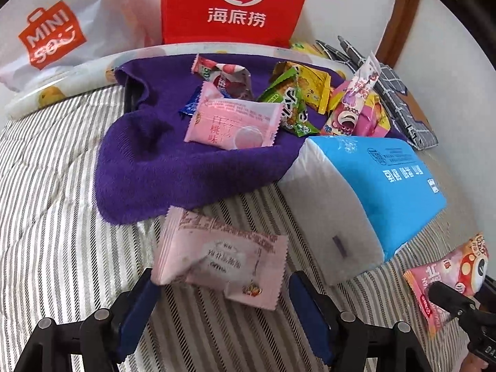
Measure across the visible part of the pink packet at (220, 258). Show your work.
Actual size: about 3.7 cm
Edge pixels: (213, 289), (228, 225)
Size in the image = sqrt((228 - 213)^2 + (289 - 225)^2) = 66 px
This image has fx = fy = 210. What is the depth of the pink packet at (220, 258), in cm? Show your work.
Distance = focal length * actual size / size in the image = 210 * 3.7 / 66 = 11.8 cm
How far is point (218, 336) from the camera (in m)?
0.11
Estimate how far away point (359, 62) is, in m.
0.28
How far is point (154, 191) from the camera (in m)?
0.12
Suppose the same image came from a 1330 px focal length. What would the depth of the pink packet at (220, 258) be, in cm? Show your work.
Distance = focal length * actual size / size in the image = 1330 * 3.7 / 66 = 74.6 cm
